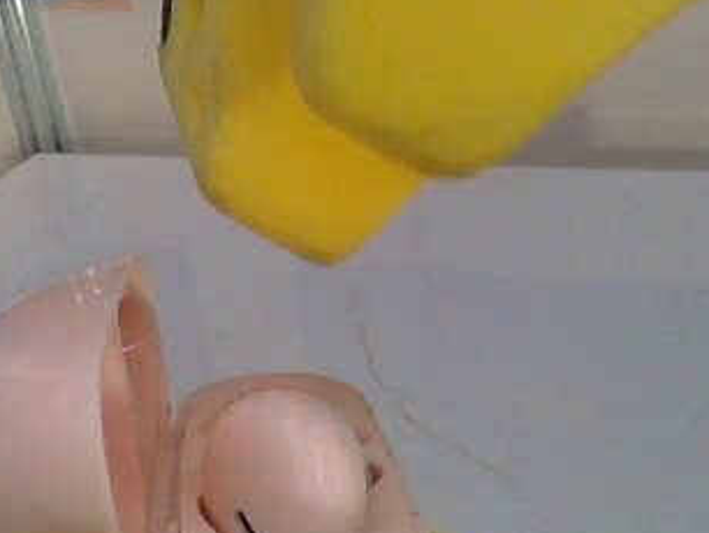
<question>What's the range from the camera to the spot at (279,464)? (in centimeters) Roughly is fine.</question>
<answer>7</answer>
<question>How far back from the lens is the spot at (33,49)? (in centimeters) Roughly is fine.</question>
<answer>80</answer>
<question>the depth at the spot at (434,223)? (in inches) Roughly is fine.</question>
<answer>23</answer>
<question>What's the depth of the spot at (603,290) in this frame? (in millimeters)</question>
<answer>493</answer>
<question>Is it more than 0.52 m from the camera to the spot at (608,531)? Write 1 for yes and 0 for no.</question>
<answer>0</answer>
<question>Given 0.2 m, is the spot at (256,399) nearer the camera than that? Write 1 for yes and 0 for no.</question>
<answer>1</answer>
